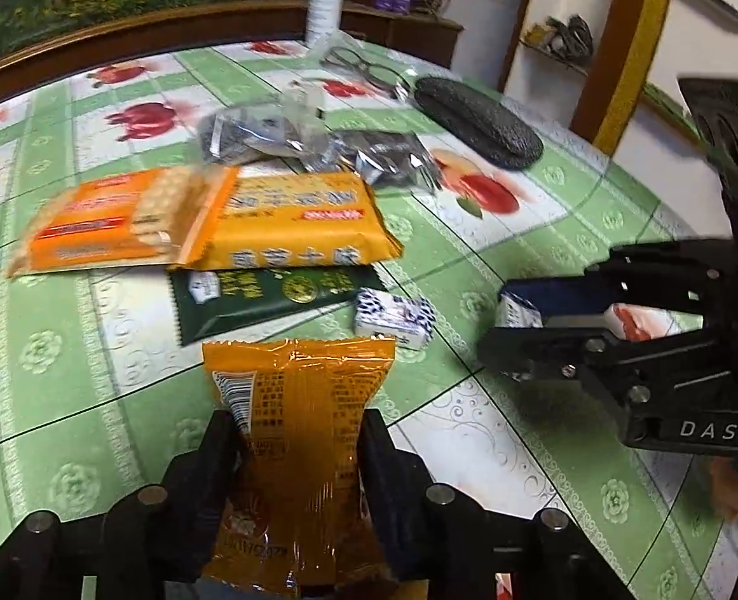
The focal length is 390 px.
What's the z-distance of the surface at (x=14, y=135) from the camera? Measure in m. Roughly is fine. 0.25
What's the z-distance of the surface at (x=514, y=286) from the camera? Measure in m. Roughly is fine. 0.17
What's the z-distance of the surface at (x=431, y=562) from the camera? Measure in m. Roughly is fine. 0.07
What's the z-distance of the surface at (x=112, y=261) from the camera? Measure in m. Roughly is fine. 0.15
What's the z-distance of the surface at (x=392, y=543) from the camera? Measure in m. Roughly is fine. 0.07
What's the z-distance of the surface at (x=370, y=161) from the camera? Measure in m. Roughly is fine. 0.24
